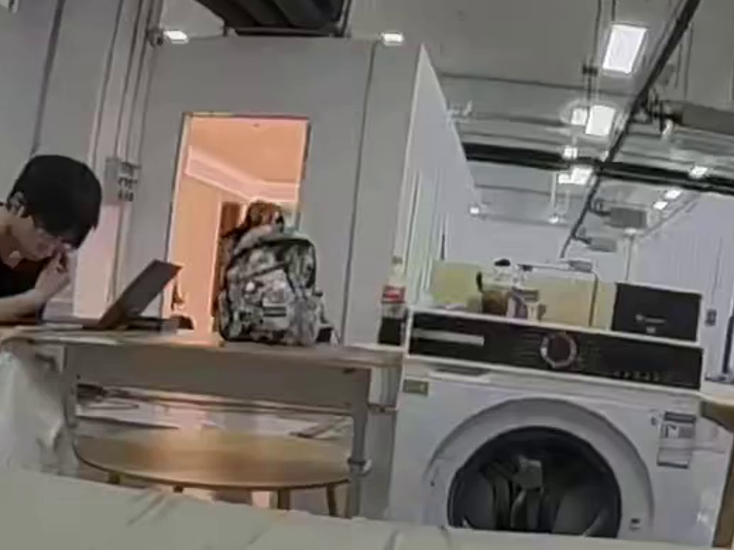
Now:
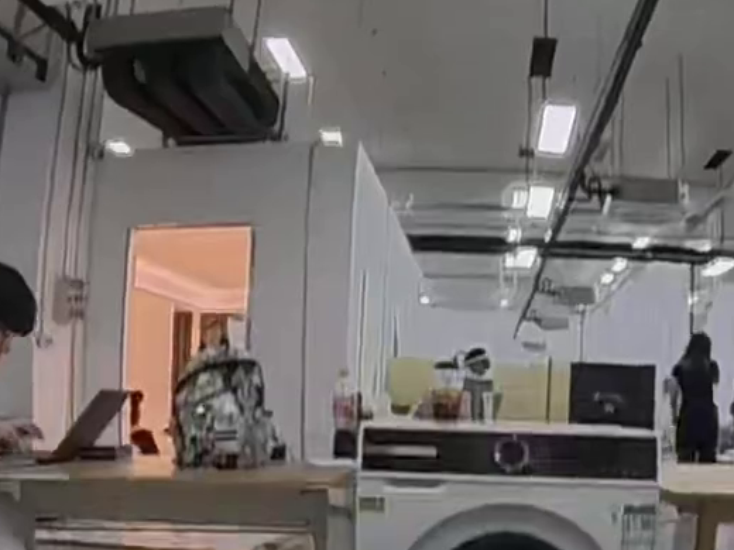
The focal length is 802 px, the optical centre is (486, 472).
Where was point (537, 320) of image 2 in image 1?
[585, 240]
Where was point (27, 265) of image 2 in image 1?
[81, 150]
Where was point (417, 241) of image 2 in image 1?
[471, 150]
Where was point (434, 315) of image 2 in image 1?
[483, 226]
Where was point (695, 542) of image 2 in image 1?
[729, 460]
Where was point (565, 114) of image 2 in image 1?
[633, 35]
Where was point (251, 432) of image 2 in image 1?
[300, 311]
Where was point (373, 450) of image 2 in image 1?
[420, 334]
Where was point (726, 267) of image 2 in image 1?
out of view
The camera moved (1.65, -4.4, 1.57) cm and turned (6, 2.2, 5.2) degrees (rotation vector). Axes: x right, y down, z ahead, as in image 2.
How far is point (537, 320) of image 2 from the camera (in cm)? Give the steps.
Same point in image 1: (585, 240)
Lens distortion: too large to triangulate
Depth ≈ 807.3 cm
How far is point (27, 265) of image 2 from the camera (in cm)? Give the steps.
Same point in image 1: (81, 150)
Lens distortion: too large to triangulate
Depth ≈ 551.6 cm
